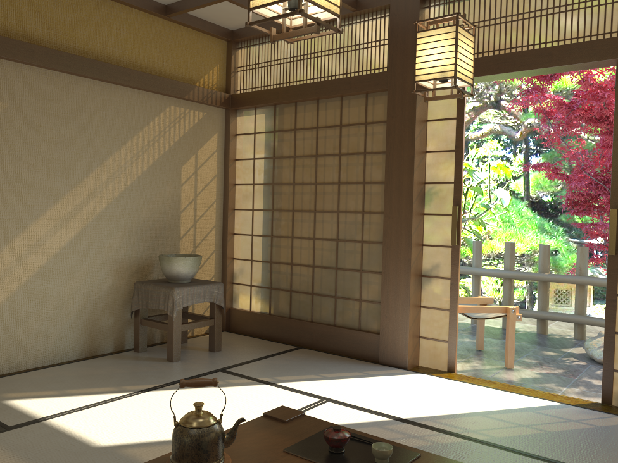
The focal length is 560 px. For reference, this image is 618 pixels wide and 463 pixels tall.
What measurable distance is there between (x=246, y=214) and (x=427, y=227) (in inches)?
75.1

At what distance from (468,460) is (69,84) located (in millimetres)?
3807

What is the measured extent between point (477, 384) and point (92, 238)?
10.5 feet

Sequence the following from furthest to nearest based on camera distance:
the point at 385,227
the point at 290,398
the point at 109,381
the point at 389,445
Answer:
1. the point at 385,227
2. the point at 109,381
3. the point at 290,398
4. the point at 389,445

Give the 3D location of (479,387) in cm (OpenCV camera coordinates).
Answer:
(121, 111, 398)

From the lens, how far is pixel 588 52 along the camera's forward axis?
3595 mm

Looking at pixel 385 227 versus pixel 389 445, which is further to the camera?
pixel 385 227

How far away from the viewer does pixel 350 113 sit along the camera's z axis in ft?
15.8

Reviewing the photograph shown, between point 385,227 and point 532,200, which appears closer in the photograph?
point 385,227

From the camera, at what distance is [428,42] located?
2.70 metres

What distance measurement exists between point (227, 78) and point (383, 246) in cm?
243

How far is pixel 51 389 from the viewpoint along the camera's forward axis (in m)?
3.69

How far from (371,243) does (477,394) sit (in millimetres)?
1480

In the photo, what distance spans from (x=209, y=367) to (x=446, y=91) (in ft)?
9.27

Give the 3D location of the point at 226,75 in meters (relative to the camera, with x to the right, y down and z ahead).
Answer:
(-0.82, -1.56, 5.61)

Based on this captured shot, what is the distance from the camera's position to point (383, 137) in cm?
462

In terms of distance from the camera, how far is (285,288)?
528cm

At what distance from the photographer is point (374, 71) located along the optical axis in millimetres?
4665

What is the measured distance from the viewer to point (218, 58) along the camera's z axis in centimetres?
553

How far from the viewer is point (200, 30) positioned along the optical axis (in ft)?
17.3

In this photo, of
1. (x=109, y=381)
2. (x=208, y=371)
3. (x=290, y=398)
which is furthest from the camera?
(x=208, y=371)

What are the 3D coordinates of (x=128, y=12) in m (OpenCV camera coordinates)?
(-1.51, -1.83, 4.71)
